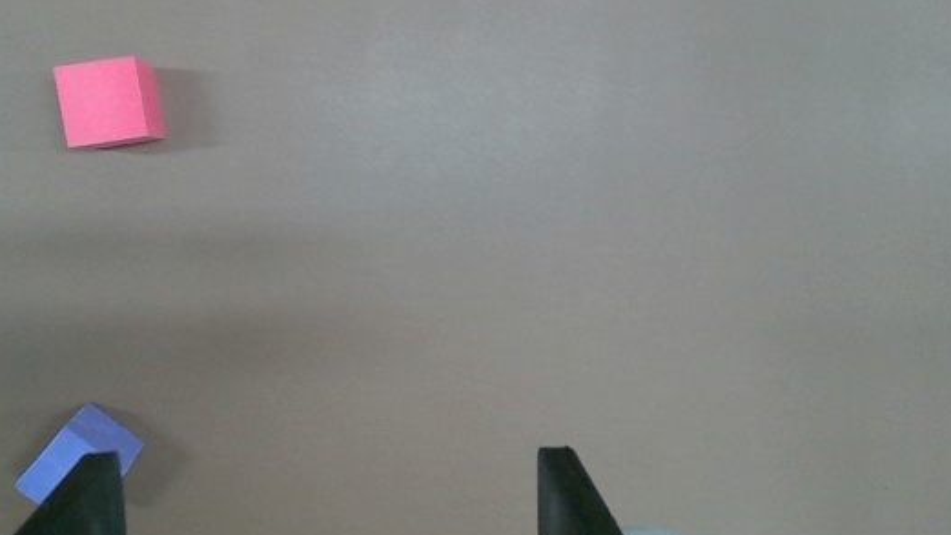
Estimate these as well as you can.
[INFO] wrist cam up-down from the gripper's centerline to the pink block at pixel (110, 97): 9.4 centimeters up
[INFO] the pink block at pixel (110, 97) sideways correction: 18.2 centimeters to the left
